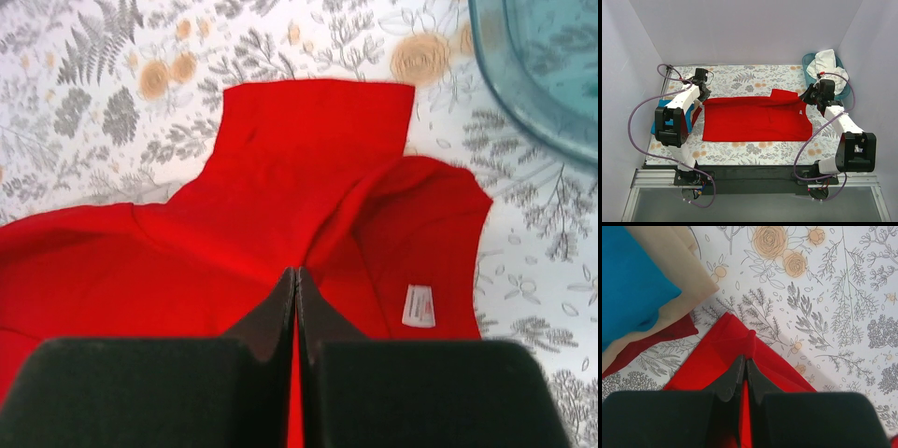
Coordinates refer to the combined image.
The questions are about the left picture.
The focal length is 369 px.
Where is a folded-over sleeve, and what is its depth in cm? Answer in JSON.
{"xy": [318, 120], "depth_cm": 28.8}
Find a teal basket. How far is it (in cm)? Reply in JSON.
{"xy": [533, 84], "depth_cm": 22.3}
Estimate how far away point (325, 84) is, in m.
0.285
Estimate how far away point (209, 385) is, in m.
0.031
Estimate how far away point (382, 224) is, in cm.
25.3
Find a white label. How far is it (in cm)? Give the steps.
Location: (420, 306)
Opposite edges: (419, 286), (419, 327)
Size in pixels = 327 - 286 = 41 px
Actual size: about 2.7 cm
Depth = focal length * actual size / size in pixels = 369 * 2.7 / 41 = 24.3 cm
